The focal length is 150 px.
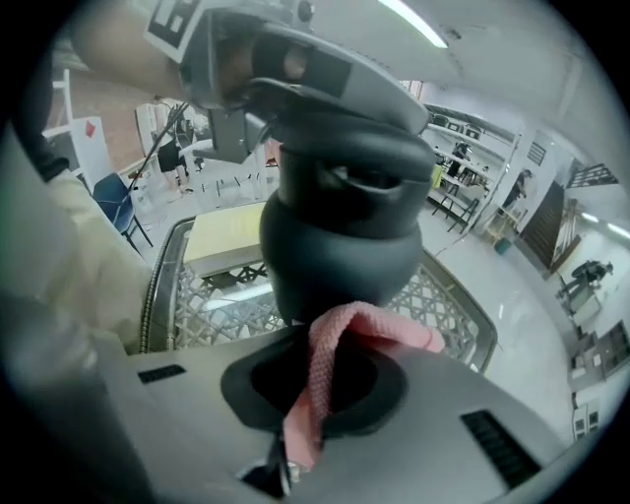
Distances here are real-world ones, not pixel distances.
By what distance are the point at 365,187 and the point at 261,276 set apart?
0.741 ft

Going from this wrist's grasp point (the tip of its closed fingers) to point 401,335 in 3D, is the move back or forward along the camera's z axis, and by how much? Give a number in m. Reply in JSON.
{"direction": "back", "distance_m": 0.023}

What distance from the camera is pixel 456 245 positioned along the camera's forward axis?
154.5 cm

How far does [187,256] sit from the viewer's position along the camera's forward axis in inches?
7.63

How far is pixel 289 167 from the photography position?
0.313 ft

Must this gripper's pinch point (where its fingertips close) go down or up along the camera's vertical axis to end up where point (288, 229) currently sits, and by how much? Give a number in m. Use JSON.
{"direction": "up", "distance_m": 0.069}

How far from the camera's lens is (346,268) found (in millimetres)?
102

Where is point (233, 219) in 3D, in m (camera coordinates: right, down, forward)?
(-0.171, -0.067, 0.274)

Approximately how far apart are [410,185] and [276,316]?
0.745ft

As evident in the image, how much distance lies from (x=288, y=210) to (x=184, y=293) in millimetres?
257

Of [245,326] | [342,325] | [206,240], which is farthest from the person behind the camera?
[206,240]

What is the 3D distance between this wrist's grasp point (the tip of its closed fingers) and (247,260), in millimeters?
189

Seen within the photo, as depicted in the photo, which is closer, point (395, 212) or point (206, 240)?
point (395, 212)

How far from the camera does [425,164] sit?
0.092m

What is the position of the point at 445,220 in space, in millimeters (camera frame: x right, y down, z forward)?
(2104, -521, 2004)

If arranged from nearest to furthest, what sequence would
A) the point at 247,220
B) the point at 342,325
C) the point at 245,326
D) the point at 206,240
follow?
the point at 342,325 → the point at 245,326 → the point at 206,240 → the point at 247,220

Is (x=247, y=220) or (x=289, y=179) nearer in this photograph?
(x=289, y=179)

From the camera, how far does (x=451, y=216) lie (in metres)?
2.156

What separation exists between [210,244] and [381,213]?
0.256m

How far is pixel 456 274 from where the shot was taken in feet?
3.912

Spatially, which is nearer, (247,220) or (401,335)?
(401,335)

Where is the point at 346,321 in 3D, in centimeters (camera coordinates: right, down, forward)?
(1.7, 4.2, 8.4)

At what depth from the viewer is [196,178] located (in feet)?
2.643

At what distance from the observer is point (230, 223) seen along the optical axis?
0.861ft

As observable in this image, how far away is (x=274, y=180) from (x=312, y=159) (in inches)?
102.59

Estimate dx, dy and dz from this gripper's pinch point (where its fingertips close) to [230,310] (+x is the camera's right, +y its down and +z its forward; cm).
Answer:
(-12.9, 3.7, 9.7)

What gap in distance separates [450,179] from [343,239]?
314.5cm
